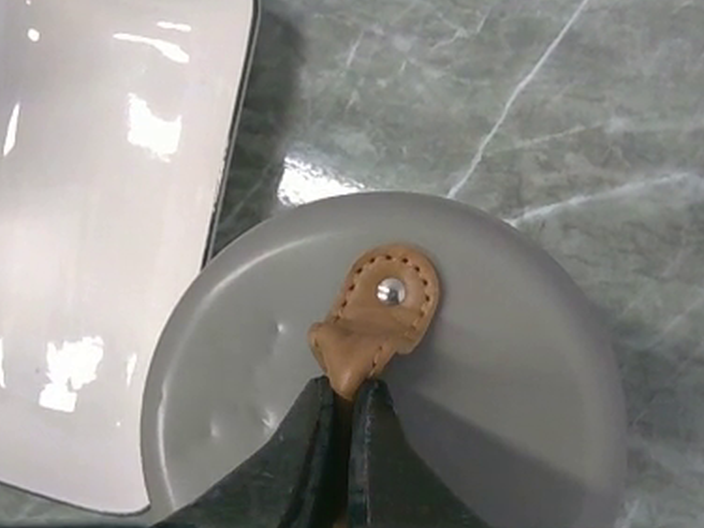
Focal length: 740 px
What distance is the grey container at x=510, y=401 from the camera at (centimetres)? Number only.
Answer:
14.4
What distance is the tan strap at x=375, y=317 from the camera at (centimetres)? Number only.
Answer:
14.4
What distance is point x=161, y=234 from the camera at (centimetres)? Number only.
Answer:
33.7
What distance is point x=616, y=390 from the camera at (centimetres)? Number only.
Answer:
14.4
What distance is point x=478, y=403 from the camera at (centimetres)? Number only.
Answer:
14.4
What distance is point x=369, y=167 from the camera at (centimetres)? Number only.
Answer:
33.4
